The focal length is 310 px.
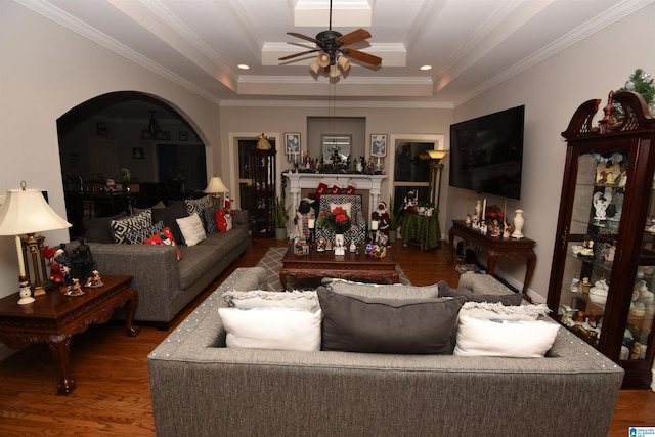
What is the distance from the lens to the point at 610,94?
2045mm

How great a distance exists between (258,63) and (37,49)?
254 centimetres

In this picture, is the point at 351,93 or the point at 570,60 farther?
the point at 351,93

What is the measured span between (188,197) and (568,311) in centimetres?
631

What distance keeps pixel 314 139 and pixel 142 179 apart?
171 inches

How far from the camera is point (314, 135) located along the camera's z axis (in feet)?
22.4

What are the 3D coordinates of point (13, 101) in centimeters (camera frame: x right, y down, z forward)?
(-225, -84, 222)

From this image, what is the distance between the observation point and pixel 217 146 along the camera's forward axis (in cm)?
589

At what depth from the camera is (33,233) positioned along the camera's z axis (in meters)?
2.03

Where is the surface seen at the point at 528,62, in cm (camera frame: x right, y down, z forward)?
(224, -173, 344)

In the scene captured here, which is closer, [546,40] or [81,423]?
[81,423]

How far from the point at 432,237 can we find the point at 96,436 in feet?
15.7

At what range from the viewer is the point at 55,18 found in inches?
97.2

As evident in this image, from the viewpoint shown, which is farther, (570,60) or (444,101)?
(444,101)

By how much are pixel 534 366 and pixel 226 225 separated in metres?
3.97

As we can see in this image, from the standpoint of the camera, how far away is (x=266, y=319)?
52.4 inches

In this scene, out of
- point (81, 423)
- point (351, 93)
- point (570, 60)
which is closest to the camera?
point (81, 423)

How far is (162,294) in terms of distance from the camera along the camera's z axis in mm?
2648

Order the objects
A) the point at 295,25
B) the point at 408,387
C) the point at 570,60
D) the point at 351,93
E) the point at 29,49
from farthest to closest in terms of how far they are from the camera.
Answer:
1. the point at 351,93
2. the point at 295,25
3. the point at 570,60
4. the point at 29,49
5. the point at 408,387

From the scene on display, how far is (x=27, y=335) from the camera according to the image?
191 centimetres

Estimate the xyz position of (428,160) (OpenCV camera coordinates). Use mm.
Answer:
(1971, -1140, 6055)

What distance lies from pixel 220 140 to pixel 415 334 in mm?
5696

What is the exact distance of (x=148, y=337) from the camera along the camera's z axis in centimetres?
263
